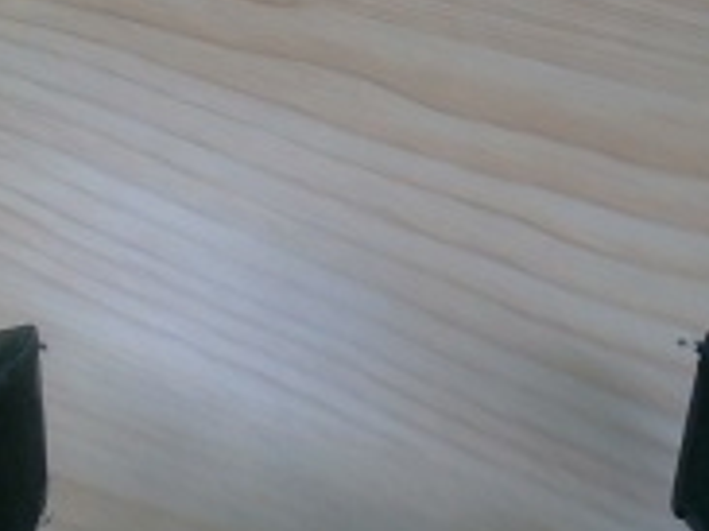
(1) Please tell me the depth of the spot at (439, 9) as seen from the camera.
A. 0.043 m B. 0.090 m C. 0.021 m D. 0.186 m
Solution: D
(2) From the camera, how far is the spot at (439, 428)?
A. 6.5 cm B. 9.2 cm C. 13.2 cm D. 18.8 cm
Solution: C
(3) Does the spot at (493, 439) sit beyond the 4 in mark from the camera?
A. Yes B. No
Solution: A
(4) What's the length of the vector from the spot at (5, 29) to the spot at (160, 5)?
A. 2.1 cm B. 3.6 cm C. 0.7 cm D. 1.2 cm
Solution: B
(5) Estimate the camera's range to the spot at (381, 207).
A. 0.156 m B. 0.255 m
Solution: A
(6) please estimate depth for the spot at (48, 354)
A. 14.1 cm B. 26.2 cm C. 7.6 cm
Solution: A
